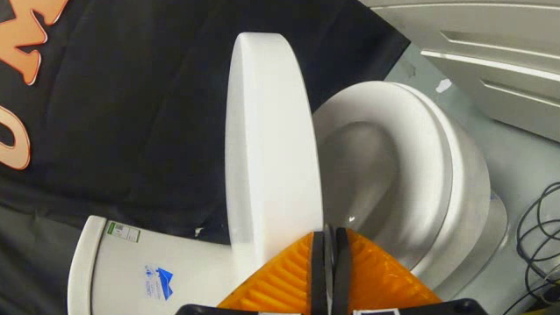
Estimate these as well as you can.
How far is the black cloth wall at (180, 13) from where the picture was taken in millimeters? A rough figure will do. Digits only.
724
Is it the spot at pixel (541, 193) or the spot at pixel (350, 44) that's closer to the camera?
spot at pixel (541, 193)
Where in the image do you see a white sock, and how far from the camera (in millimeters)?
not found
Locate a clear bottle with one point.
not visible
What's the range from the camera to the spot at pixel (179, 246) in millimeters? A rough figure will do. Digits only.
521
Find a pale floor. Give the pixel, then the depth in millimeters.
(532, 162), 403 millimetres
